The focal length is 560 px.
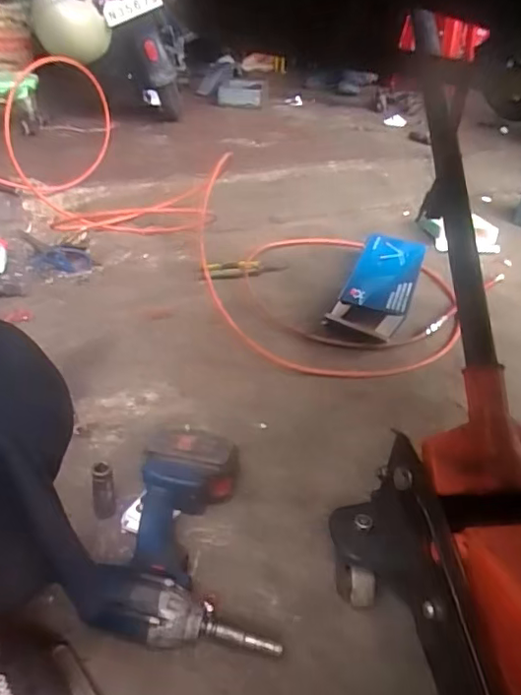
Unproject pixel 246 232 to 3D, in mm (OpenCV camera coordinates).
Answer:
(-34, -286, 1384)

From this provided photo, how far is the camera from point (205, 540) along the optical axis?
665mm

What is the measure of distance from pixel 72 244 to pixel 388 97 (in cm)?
178.3

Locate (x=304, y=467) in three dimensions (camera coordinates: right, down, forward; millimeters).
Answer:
(60, 163, 767)

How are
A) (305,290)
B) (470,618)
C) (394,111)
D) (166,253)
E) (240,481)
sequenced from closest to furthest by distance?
1. (470,618)
2. (240,481)
3. (305,290)
4. (166,253)
5. (394,111)

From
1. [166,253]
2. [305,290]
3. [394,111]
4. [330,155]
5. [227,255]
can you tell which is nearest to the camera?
[305,290]

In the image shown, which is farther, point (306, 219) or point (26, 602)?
point (306, 219)

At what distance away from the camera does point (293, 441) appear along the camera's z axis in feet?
2.661

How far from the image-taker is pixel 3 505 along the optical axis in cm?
28.2

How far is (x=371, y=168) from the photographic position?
1742 mm

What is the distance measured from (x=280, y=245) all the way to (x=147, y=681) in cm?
99.8

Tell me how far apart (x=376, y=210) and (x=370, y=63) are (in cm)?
98.2

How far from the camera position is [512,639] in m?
0.438

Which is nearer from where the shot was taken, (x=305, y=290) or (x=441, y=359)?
(x=441, y=359)

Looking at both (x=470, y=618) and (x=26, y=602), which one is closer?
(x=470, y=618)

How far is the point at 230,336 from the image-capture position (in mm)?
996

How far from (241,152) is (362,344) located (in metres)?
1.241

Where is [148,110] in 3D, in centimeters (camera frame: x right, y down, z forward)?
(-52.4, -110.5, 257.4)

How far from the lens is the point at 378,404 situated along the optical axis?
2.866ft

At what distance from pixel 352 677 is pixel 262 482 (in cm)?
25.9

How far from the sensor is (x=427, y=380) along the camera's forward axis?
3.086 feet

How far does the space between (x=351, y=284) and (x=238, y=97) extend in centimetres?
178.6

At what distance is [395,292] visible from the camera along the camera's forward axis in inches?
41.45
